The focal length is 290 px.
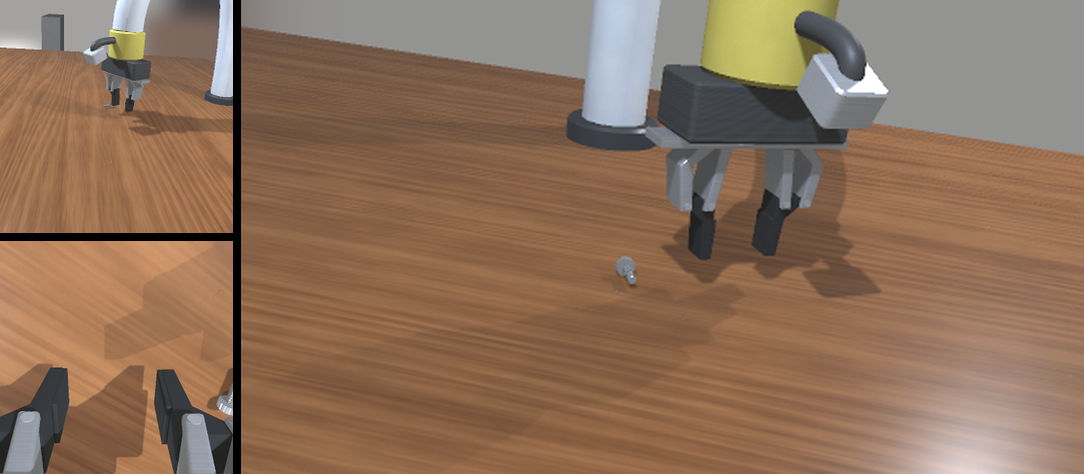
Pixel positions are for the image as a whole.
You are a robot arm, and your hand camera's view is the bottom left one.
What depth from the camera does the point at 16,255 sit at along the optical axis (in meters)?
0.12

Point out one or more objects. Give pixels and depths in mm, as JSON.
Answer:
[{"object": "bolt", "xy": [231, 400], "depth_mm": 151}]

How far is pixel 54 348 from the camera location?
144 millimetres

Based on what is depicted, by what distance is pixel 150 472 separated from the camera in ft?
0.61

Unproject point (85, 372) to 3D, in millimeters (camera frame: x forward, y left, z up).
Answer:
(151, 16, -7)

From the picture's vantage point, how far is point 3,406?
0.16 m

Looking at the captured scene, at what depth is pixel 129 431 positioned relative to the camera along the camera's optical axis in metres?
0.17

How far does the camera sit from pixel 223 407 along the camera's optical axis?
0.15 m

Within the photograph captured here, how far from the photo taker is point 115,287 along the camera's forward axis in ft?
0.42

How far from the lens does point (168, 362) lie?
149 mm
